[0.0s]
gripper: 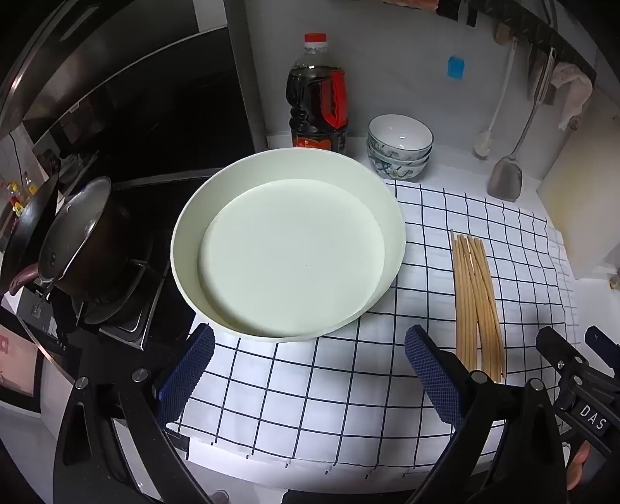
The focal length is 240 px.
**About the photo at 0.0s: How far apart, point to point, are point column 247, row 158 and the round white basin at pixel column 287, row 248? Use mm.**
157

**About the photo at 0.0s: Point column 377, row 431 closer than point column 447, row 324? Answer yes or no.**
Yes.

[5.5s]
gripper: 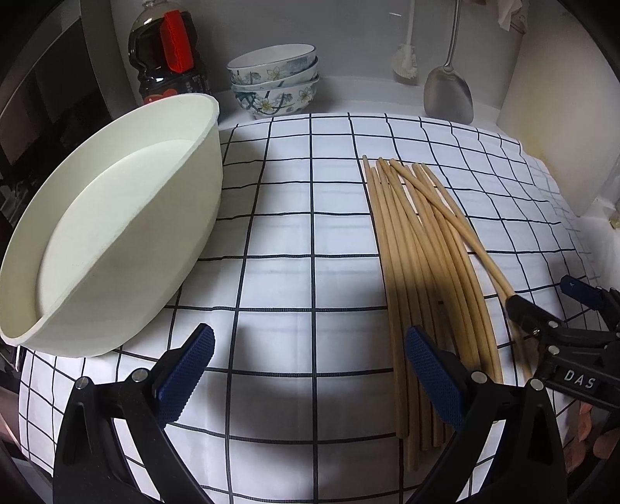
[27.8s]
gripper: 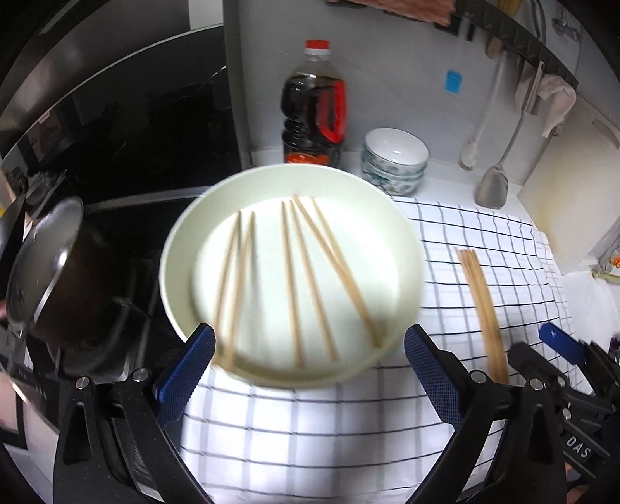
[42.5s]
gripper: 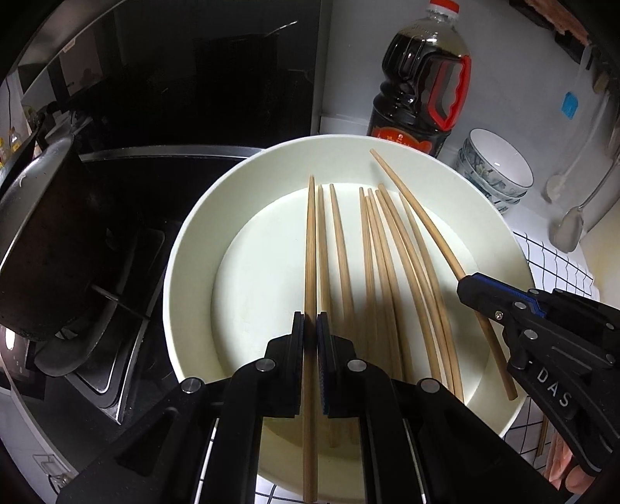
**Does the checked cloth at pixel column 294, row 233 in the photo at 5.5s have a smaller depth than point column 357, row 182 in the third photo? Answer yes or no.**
Yes.

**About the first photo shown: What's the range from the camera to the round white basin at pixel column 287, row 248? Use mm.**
315

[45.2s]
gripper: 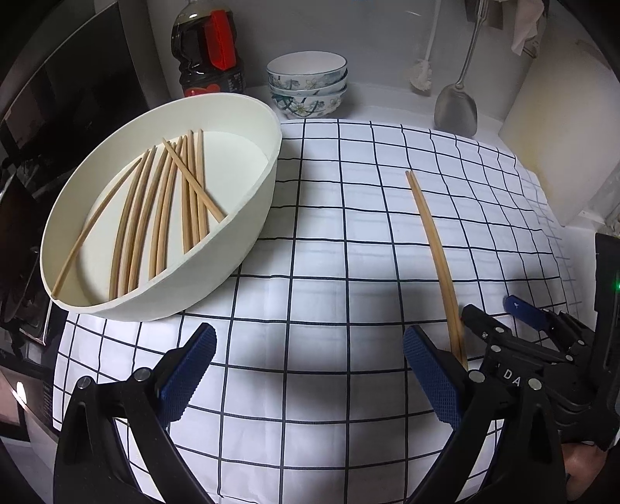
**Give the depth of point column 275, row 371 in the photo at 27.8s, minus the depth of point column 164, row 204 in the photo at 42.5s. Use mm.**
-42

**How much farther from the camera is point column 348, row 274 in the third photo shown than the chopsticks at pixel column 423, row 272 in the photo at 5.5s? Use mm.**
138

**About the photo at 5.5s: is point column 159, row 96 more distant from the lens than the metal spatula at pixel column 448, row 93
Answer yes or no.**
No.

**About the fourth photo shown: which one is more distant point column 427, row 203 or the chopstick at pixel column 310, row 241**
point column 427, row 203

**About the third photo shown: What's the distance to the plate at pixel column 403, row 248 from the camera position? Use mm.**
276

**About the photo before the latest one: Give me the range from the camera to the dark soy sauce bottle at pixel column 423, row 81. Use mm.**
166

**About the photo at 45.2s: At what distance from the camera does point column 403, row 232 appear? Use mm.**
225

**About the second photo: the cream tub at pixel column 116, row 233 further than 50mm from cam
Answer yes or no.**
Yes.

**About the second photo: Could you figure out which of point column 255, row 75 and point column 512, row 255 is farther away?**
point column 255, row 75

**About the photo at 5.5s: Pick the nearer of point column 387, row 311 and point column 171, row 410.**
point column 171, row 410

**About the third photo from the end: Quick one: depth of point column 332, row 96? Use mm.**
264

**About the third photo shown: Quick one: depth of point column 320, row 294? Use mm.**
271

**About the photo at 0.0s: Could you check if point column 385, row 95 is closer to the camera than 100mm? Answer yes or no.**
No.

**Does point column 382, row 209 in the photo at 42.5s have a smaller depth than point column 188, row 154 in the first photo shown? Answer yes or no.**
Yes.

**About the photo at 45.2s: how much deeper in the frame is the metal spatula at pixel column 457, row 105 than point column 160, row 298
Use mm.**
147

